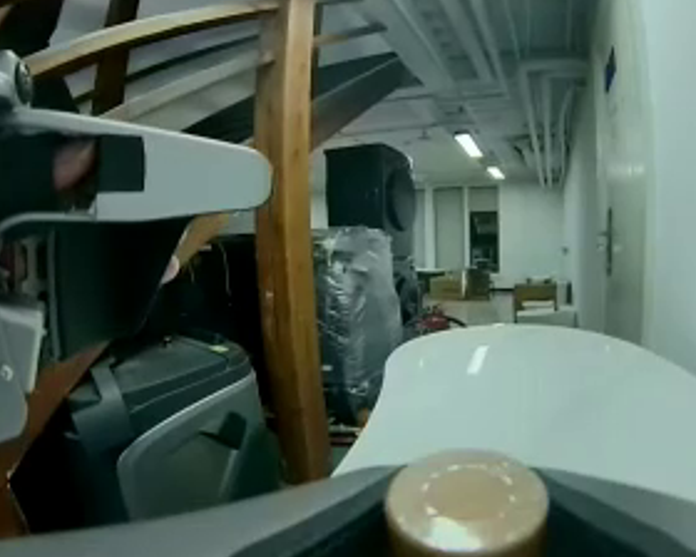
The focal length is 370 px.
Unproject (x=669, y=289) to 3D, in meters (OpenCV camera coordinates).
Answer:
(0.690, 0.023, 0.613)

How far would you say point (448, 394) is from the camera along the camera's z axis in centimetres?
54.9

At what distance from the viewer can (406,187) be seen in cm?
272.6

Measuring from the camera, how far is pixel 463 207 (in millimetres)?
3861

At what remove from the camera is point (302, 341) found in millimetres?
1352

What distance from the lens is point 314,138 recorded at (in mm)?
1639

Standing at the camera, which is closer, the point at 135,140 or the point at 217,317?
the point at 135,140

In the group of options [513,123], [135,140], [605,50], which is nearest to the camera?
[135,140]

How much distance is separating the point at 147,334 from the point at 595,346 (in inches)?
51.80

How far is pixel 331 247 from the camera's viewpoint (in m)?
1.693

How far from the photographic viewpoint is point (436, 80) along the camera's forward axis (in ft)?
8.838

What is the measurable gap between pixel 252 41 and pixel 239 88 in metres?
0.428

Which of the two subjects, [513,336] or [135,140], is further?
[513,336]

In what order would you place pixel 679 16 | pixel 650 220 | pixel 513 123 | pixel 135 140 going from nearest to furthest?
pixel 135 140 → pixel 679 16 → pixel 650 220 → pixel 513 123

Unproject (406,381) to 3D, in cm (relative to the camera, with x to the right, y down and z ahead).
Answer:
(9.4, 17.6, 62.2)

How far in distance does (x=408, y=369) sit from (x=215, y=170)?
23.31 inches

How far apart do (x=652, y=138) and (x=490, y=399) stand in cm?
79.5

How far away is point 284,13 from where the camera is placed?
1.220 meters

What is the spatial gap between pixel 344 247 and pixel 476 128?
2.286 metres

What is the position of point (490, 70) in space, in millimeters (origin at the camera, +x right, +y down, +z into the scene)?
(946, -1525, 2366)

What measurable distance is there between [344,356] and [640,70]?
1.581m

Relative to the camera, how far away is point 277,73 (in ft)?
4.097
